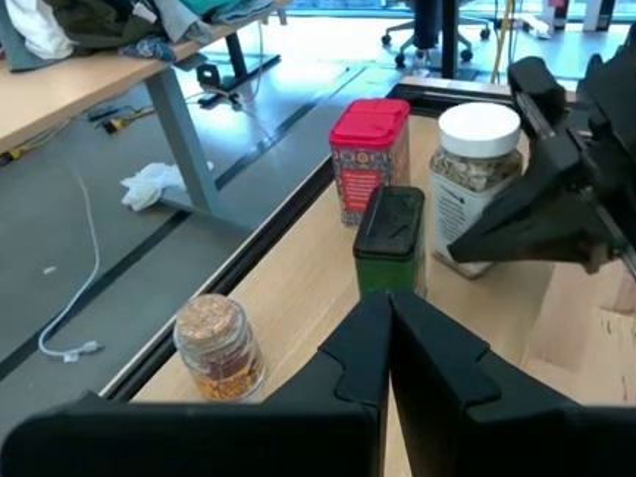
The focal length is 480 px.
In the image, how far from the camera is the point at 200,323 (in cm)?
26.1

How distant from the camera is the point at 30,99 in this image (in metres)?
1.081

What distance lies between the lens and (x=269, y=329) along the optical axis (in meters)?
0.329

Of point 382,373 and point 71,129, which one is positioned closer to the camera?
point 382,373

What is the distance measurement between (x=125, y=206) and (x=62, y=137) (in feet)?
3.522

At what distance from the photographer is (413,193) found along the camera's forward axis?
27.6 cm

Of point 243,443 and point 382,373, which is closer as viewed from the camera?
point 243,443

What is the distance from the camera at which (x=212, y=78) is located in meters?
3.196

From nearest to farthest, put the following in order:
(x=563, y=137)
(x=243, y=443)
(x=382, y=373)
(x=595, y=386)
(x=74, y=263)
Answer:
(x=243, y=443) → (x=382, y=373) → (x=563, y=137) → (x=595, y=386) → (x=74, y=263)

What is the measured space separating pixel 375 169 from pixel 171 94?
145.1cm

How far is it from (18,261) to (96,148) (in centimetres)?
95.4

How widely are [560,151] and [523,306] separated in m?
0.274

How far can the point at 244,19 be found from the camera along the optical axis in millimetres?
1306

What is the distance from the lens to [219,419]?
0.036 meters

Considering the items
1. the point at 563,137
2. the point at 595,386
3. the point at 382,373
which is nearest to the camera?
the point at 382,373

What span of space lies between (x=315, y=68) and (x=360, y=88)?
20.45 inches

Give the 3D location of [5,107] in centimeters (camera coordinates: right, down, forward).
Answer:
(-68.7, -28.7, 105.5)

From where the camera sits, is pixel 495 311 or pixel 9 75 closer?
pixel 495 311

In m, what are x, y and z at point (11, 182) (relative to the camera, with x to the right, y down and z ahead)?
(-1.643, -0.299, 2.575)

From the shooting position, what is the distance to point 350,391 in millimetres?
62

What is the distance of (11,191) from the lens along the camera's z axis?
2.504 metres

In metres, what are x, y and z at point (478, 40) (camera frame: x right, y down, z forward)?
(1.082, -1.338, 3.147)

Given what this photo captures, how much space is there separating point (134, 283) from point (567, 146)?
176.6cm
